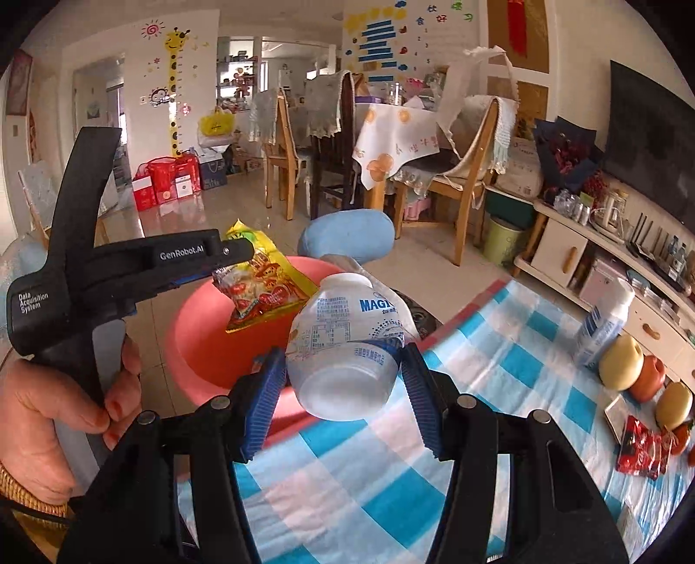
the basin at [196, 342] → the checkered table at [500, 346] length: 37.9 cm
camera-to-checkered table at [500, 346] distance: 30.0 cm
the spot at [349, 332] z distance from camera: 11.9 cm
distance the spot at [338, 408] to the spot at [378, 158]: 124.8 cm
